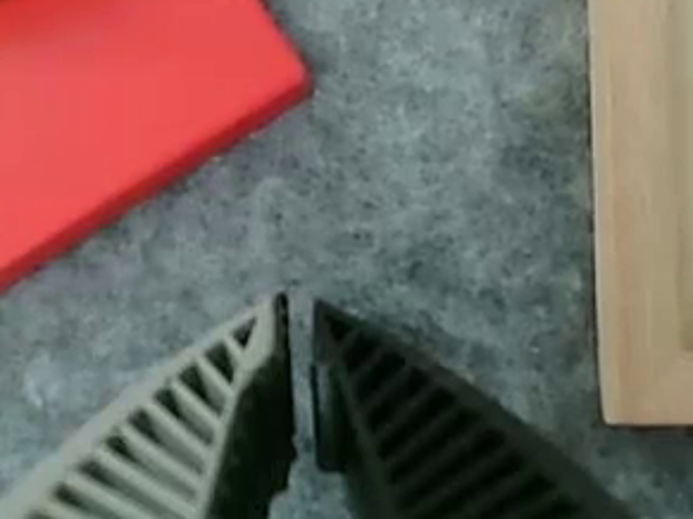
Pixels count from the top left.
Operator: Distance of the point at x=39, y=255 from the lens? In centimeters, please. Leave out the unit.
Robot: 14.6
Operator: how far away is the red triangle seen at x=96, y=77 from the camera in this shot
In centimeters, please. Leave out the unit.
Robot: 14.6
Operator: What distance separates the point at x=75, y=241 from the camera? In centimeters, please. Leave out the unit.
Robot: 14.8
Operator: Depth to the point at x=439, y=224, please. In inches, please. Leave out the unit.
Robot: 6.0
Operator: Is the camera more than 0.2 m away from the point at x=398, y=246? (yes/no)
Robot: No
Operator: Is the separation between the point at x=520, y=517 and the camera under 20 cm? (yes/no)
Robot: Yes
